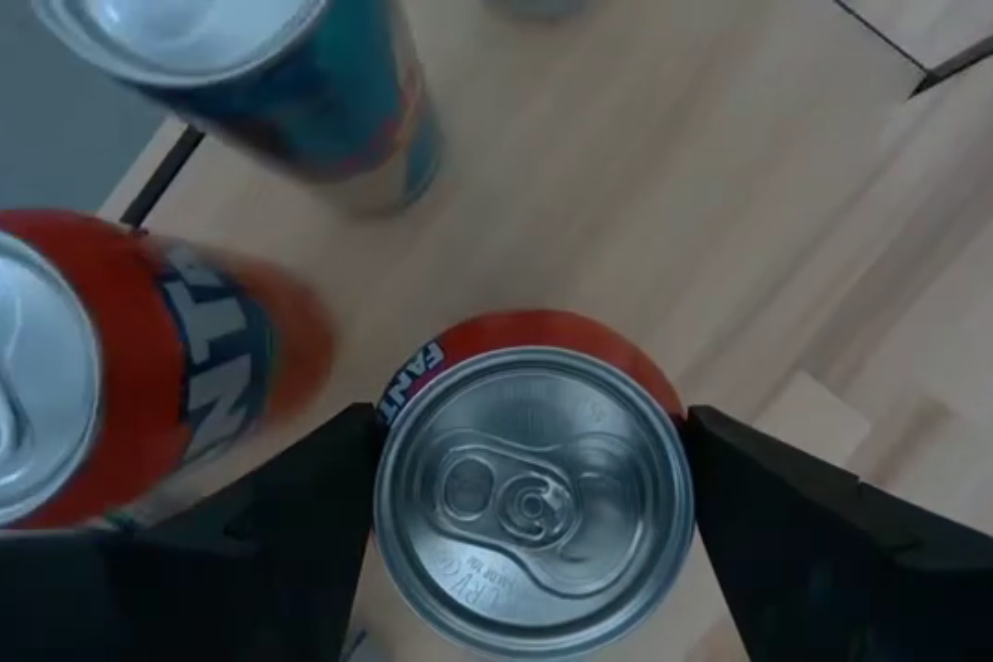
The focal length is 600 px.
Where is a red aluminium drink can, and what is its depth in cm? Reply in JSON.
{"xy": [109, 346], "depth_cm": 9.5}
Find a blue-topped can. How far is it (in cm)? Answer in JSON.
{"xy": [285, 81], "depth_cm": 9.3}
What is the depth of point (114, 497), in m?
0.107
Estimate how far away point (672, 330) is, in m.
0.201
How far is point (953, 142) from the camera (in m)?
0.234
